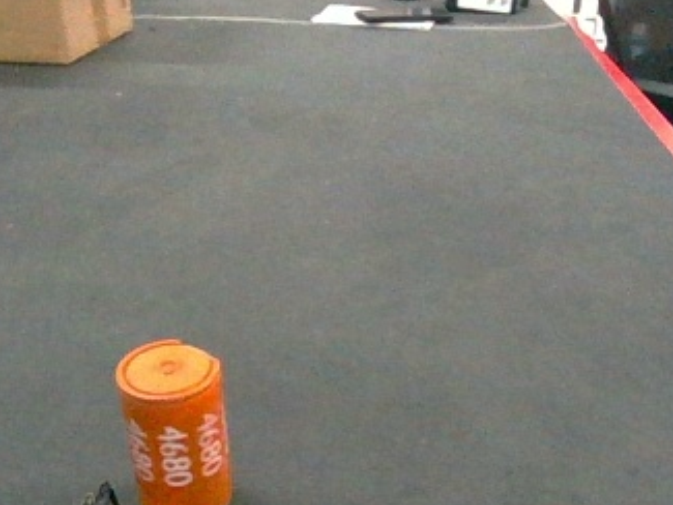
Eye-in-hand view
Which one is closer up, the surface at column 553, row 452 or the surface at column 491, row 166?
The surface at column 553, row 452.
What depth does the camera see the surface at column 533, row 472 at? Measure in centimeters.
42.8 cm.
between the surface at column 114, row 38 and the surface at column 593, row 439 which is further from camera
The surface at column 114, row 38.
Tell me the distance from the viewpoint to the surface at column 487, row 450. Measure in centimeters.
44.6 cm.
Find the depth of the surface at column 655, row 145. Measure in centimeters.
93.4 cm.
